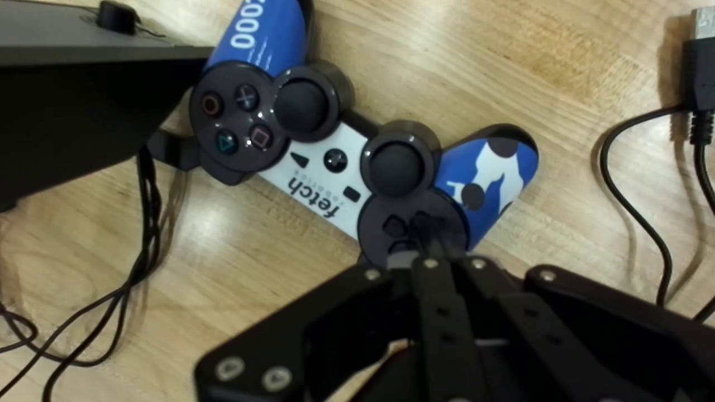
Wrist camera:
is the point at column 262, row 245 closer than 13 cm to the camera
No
is the point at column 587, row 266 closer than 50 cm to the camera
Yes
is the point at column 526, row 321 closer than 5 cm to the camera
No
is the point at column 99, row 356 closer than 65 cm to the camera
Yes
